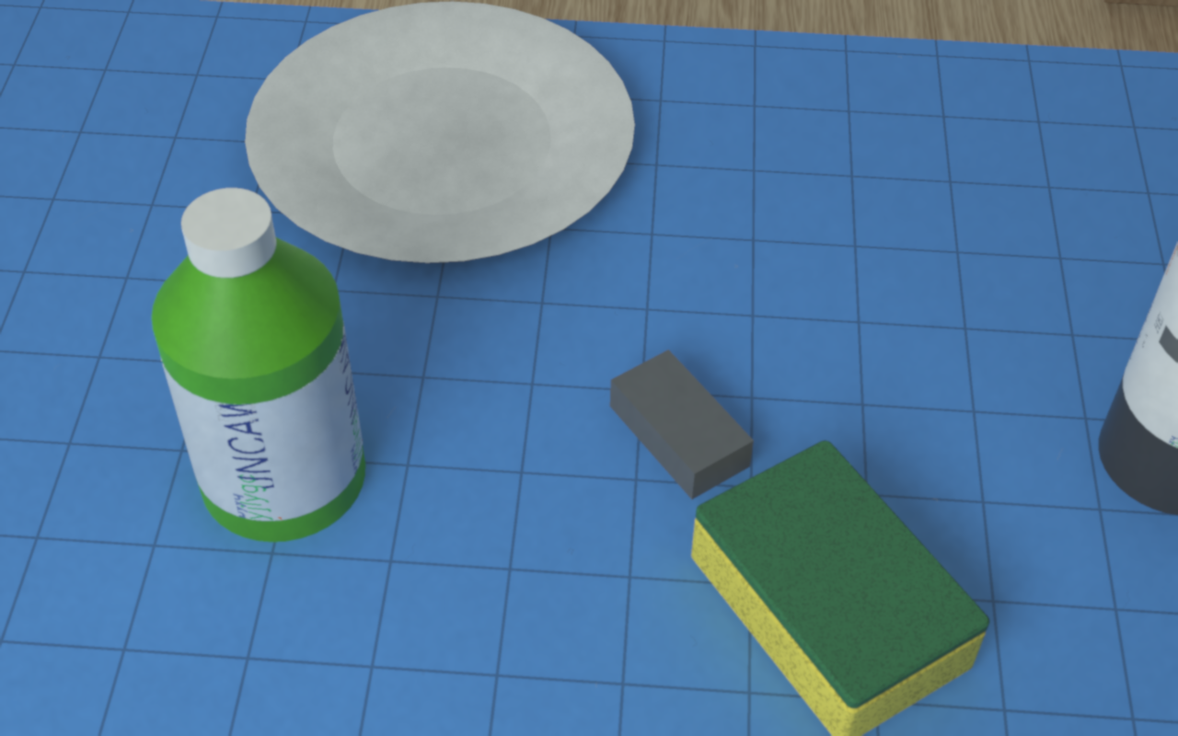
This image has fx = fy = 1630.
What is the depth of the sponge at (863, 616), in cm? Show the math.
True span: about 10.2 cm
Endpoints: (752, 476), (925, 695)
Span in pixels = sqrt((925 - 752)^2 + (695 - 476)^2) = 279 px
Distance = focal length * true span / span in pixels = 1630 * 10.2 / 279 = 59.6 cm
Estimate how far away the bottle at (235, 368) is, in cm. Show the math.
True span: about 6.5 cm
Endpoints: (168, 382), (347, 346)
Span in pixels = sqrt((347 - 168)^2 + (382 - 346)^2) = 183 px
Distance = focal length * true span / span in pixels = 1630 * 6.5 / 183 = 57.9 cm
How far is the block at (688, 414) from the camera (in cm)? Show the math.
True span: about 3.4 cm
Endpoints: (648, 450), (711, 395)
Span in pixels = sqrt((711 - 648)^2 + (450 - 395)^2) = 84 px
Distance = focal length * true span / span in pixels = 1630 * 3.4 / 84 = 66.0 cm
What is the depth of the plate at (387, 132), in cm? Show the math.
True span: about 18.4 cm
Endpoints: (246, 132), (633, 132)
Span in pixels = 633 - 246 = 387 px
Distance = focal length * true span / span in pixels = 1630 * 18.4 / 387 = 77.5 cm
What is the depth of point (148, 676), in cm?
60.5
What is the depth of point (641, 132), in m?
0.800
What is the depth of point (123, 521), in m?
0.649
